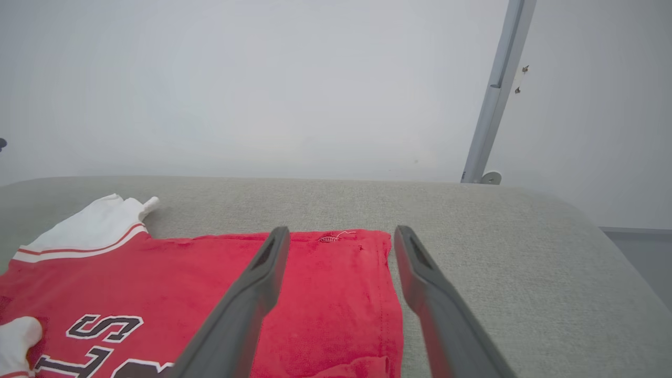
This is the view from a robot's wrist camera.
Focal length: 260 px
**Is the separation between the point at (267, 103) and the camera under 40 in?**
Yes

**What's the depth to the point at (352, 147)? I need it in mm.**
560 mm

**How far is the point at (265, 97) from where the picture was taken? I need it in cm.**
51.1 cm

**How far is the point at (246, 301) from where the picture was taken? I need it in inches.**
2.9 in

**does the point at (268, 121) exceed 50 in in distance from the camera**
No

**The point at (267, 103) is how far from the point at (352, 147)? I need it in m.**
0.196 m

